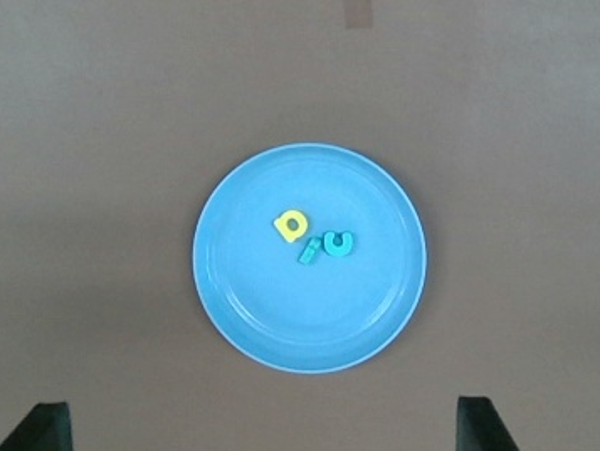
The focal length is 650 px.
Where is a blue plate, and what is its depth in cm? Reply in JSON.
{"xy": [313, 317], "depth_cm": 57.3}
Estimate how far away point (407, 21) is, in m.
0.555
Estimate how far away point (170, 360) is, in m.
0.588
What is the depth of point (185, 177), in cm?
57.4
